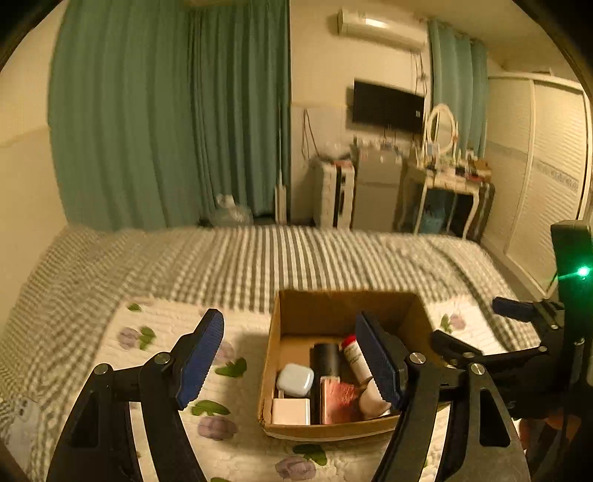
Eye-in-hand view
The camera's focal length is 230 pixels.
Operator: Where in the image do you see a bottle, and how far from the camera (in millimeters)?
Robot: <358, 362>, 293 millimeters
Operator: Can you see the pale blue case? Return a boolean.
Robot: true
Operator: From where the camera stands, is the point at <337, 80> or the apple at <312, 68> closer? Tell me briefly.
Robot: This photo doesn't show any apple.
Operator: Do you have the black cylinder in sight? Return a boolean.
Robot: true
